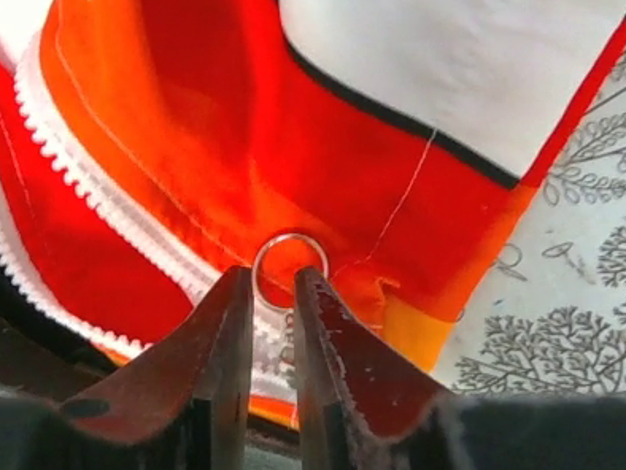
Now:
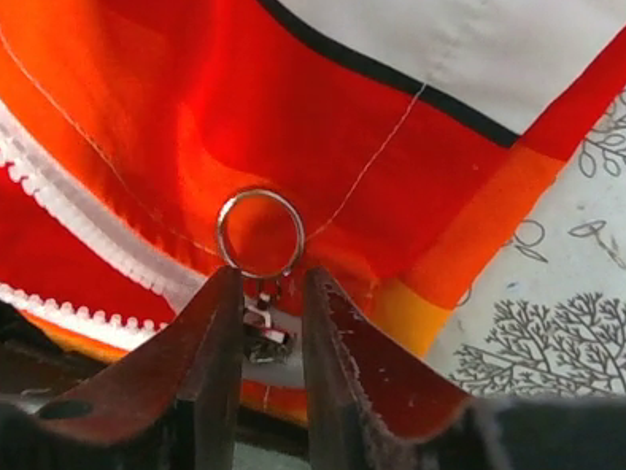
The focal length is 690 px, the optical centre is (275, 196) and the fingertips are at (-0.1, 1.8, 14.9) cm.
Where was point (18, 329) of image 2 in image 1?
[85, 353]
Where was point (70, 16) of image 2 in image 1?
[136, 83]
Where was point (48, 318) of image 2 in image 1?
[109, 346]
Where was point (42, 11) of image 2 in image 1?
[113, 78]
